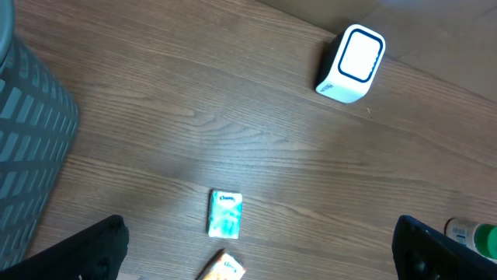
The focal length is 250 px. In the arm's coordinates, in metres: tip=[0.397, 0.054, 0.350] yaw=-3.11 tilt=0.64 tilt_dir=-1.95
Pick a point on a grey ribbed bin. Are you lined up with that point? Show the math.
Grey ribbed bin: at (31, 140)
Where the gripper would land if it went straight down: (190, 183)
Error right in the picture: about -0.166 m
Error up in the picture: about 0.051 m
Picture right, in the arm's axes = (cos(yaw), sin(yaw)) = (cos(-3.11), sin(-3.11)) = (-1.000, -0.032)
Picture up, in the arm's axes = (-sin(yaw), cos(yaw)) = (0.032, -1.000)
Move = error right * picture right + error up * picture up = -0.166 * (-1.000, -0.032) + 0.051 * (0.032, -1.000) = (0.168, -0.046) m
New position = tip + move = (0.397, 0.054) + (0.168, -0.046) = (0.565, 0.008) m
Length of the move = sqrt(0.168^2 + (-0.046)^2) = 0.174 m
Lined up (within 0.02 m)? 0.174 >= 0.02, so no
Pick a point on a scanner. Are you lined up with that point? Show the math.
Scanner: at (353, 64)
Where the gripper would land if it went straight down: (190, 183)
Error right in the picture: about 0.280 m
Error up in the picture: about 0.218 m
Picture right, in the arm's axes = (cos(yaw), sin(yaw)) = (cos(-3.11), sin(-3.11)) = (-1.000, -0.032)
Picture up, in the arm's axes = (-sin(yaw), cos(yaw)) = (0.032, -1.000)
Move = error right * picture right + error up * picture up = 0.280 * (-1.000, -0.032) + 0.218 * (0.032, -1.000) = (-0.273, -0.227) m
New position = tip + move = (0.397, 0.054) + (-0.273, -0.227) = (0.124, -0.173) m
Length of the move = sqrt((-0.273)^2 + (-0.227)^2) = 0.355 m
Lined up (within 0.02 m)? 0.355 >= 0.02, so no
